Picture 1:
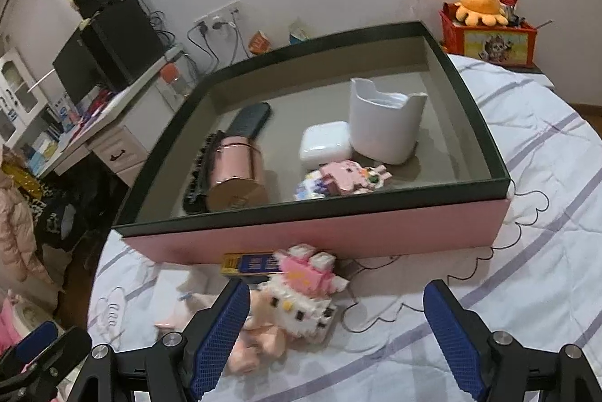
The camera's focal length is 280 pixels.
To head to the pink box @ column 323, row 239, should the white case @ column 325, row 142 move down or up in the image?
down
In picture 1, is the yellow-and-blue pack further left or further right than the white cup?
left
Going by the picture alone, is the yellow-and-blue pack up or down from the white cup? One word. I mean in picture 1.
down
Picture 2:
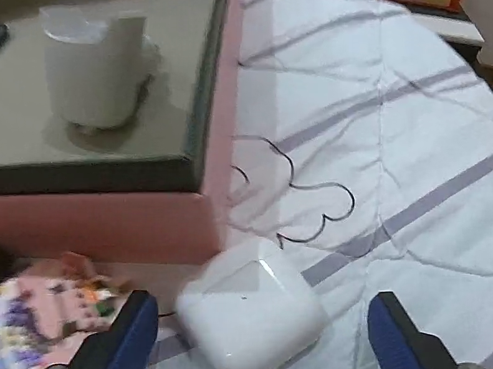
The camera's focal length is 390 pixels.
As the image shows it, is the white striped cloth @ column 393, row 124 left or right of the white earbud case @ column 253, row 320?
right
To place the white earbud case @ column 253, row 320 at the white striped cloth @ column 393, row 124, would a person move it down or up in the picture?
up
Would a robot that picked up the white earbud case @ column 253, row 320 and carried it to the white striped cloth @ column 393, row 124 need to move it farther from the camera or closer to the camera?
farther
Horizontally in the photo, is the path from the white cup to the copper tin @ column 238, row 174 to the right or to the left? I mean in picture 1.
left
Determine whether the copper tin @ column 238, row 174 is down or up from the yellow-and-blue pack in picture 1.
up
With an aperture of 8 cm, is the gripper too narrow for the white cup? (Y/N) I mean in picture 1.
N
